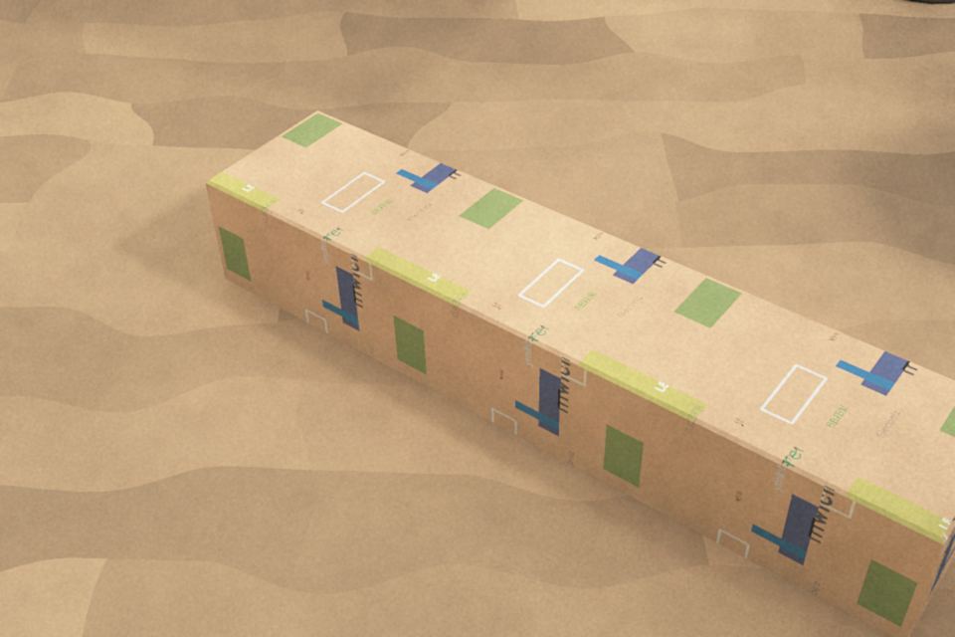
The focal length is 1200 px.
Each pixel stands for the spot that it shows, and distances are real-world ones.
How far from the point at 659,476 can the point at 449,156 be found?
6.11 inches

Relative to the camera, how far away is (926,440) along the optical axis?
24.4cm

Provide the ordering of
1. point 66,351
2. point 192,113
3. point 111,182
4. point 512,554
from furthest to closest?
point 192,113, point 111,182, point 66,351, point 512,554

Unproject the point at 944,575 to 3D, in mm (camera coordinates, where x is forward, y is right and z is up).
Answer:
(261, 102, -56)

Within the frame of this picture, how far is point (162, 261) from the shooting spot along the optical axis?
1.144 feet

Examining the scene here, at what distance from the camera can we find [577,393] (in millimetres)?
270

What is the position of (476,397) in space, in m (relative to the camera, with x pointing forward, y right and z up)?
(0.296, 0.000, -0.020)

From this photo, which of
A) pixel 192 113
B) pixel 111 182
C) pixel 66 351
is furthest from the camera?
pixel 192 113

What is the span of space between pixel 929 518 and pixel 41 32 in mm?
368

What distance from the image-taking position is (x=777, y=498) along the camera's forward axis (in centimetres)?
24.7

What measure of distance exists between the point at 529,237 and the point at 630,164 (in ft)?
0.31

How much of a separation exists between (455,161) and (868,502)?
0.19m

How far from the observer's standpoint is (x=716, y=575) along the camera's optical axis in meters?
0.26

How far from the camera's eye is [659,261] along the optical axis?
0.29 meters

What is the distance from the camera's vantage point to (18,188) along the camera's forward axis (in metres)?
0.38

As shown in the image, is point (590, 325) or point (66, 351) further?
point (66, 351)

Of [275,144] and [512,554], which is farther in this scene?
[275,144]

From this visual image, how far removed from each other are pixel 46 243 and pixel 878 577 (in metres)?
0.25

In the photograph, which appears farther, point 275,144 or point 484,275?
point 275,144

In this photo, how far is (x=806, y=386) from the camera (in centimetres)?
25.7

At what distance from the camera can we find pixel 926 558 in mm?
231

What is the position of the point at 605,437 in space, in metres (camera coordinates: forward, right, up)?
(0.272, 0.029, -0.027)
